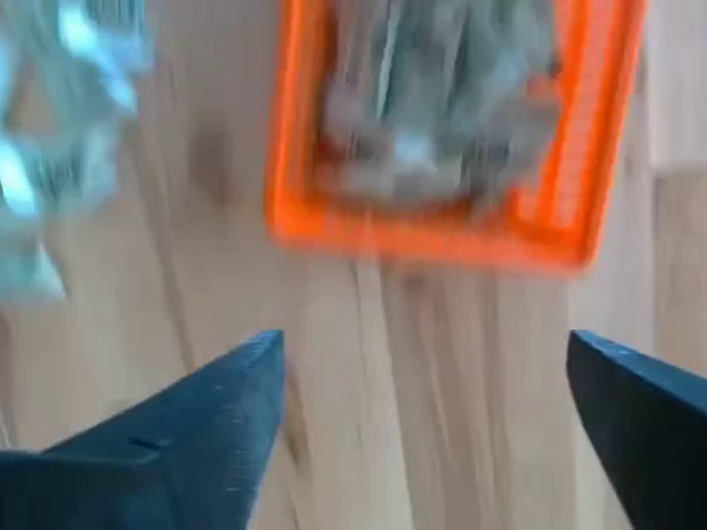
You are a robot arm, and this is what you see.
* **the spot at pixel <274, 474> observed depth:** 23.2 cm
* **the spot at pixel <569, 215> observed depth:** 17.3 cm
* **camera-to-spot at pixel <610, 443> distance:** 8.6 cm
